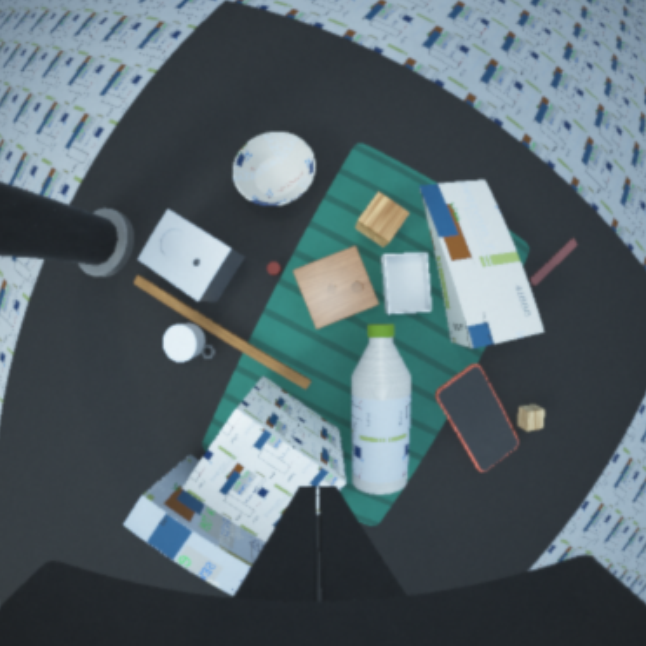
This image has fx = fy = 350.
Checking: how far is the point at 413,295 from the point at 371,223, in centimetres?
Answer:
Approx. 10 centimetres
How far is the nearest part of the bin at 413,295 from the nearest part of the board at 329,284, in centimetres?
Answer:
Approx. 1 centimetre
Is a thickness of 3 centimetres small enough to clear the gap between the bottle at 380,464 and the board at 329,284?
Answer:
Nope
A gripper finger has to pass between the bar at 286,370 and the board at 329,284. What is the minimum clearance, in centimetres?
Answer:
Approx. 6 centimetres
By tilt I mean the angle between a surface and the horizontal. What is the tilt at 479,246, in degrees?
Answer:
Approx. 19°
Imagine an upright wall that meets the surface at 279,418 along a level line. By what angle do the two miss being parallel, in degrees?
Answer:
Approx. 0°
